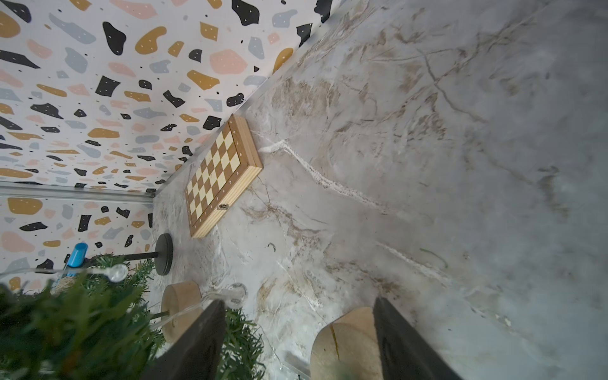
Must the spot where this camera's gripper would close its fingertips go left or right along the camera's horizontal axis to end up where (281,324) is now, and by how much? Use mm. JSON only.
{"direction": "left", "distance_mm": 27}

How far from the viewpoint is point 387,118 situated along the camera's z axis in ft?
0.764

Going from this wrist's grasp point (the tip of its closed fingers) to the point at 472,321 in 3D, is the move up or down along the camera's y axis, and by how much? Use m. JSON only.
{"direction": "down", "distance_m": 0.048}

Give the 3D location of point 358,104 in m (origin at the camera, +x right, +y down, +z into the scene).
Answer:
(0.072, -0.096, 0.259)

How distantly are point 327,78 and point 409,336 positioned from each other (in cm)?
29.4

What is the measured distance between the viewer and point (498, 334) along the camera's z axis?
0.159 meters

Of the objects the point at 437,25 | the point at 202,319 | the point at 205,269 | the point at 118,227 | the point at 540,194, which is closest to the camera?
the point at 202,319

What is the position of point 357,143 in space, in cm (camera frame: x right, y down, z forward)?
(6.9, -5.0, 25.5)

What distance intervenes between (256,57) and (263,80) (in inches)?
2.01

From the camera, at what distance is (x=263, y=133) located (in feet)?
1.249

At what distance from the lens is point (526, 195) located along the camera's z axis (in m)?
0.158

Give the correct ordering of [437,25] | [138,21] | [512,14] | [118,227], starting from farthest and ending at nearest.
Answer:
[118,227], [138,21], [437,25], [512,14]

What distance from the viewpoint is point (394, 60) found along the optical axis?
235 millimetres

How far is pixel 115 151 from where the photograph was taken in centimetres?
56.2

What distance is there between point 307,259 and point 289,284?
4.9 centimetres

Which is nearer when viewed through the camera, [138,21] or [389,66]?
[389,66]

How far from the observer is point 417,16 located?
0.223 m

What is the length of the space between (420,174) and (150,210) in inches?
38.06

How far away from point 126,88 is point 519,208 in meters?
0.575

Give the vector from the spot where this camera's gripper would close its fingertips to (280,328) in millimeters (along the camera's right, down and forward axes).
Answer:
(-27, 136, 210)

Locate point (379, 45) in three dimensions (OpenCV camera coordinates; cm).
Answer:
(9.4, -15.7, 24.9)

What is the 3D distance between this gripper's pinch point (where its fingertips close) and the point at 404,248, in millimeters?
153

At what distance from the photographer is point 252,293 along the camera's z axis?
35.5 centimetres

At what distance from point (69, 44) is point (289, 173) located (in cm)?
36.8

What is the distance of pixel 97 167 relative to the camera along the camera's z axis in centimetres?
61.7

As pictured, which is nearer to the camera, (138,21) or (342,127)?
(342,127)

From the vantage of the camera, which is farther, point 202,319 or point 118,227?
point 118,227
